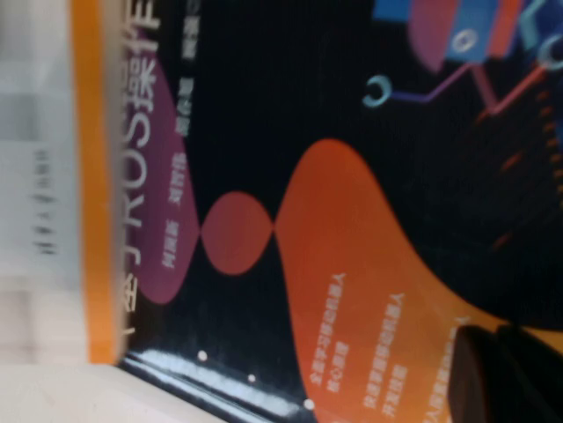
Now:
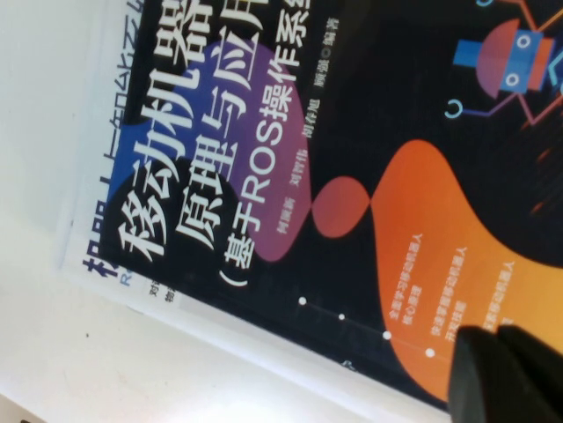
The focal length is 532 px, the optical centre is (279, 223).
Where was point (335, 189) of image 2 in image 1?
[227, 210]
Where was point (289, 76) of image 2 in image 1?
[149, 43]
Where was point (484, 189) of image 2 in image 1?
[425, 211]
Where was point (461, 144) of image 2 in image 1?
[390, 146]
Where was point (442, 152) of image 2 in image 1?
[365, 158]
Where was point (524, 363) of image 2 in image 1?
on the gripper
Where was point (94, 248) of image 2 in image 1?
out of view
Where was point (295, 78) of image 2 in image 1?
[156, 47]
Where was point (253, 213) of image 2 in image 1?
[130, 241]
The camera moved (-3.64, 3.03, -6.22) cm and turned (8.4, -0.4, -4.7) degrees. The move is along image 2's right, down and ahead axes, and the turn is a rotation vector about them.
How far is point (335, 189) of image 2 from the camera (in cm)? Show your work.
Same point in image 1: (227, 210)
Lens distortion: small
Without the rotation = (227, 210) rotated by (-8.4, 0.4, 4.7) degrees = (228, 284)
Disparity in x = 228 - 335 = -107 px
Pixels from centre = 228 - 279 = -51 px
Depth = (focal length × move right - pixels from centre × move ahead) / disparity = (532 × (-3.64) - (-51) × (-6.22)) / (-107) = (-1936.48 - 317.22) / (-107) = -2253.7 / (-107) = 21.1 cm
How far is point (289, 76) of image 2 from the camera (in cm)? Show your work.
Same point in image 1: (149, 43)
Lens distortion: small
Without the rotation = (149, 43) rotated by (-8.4, 0.4, 4.7) degrees = (169, 117)
Disparity in x = 169 - 289 = -120 px
Pixels from centre = 169 - 279 = -110 px
Depth = (focal length × move right - pixels from centre × move ahead) / disparity = (532 × (-3.64) - (-110) × (-6.22)) / (-120) = (-1936.48 - 684.2) / (-120) = -2620.68 / (-120) = 21.8 cm
